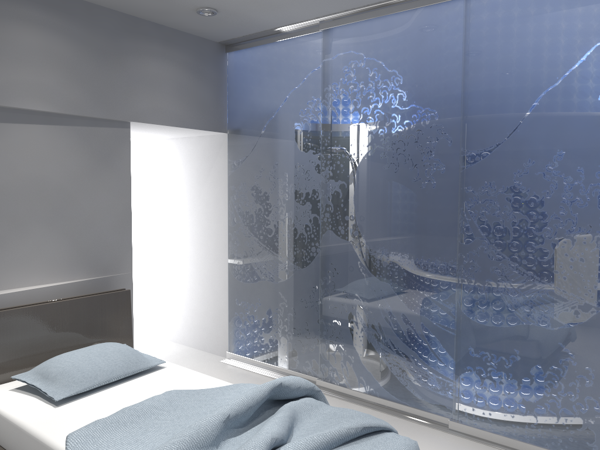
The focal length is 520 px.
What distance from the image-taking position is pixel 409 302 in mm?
3449

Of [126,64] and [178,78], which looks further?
[178,78]

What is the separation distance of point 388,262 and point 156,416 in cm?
180

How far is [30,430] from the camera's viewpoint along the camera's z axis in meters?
2.38

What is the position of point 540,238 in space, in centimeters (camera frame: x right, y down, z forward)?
(134, 8, 289)

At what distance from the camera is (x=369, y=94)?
11.7ft

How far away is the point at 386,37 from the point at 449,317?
1876mm

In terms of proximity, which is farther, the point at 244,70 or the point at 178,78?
the point at 244,70

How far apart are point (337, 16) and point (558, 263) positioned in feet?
7.24

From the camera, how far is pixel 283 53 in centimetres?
405

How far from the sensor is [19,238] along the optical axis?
10.5ft

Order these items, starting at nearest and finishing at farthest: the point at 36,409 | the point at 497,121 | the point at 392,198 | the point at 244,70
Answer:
1. the point at 36,409
2. the point at 497,121
3. the point at 392,198
4. the point at 244,70

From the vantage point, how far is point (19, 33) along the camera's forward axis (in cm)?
310

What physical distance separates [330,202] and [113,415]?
2.09 meters

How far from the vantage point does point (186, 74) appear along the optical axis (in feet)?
13.5

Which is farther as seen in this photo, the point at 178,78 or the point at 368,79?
the point at 178,78

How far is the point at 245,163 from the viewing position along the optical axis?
14.3 feet

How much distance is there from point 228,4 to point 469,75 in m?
1.64

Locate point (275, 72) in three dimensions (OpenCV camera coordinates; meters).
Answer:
(-0.19, -1.20, 4.11)

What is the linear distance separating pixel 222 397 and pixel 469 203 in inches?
71.2

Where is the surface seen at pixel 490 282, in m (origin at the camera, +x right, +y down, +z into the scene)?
(1.13, 0.34, 3.08)

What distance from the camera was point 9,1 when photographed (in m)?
3.05

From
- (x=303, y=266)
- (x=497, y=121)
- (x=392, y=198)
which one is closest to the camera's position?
(x=497, y=121)
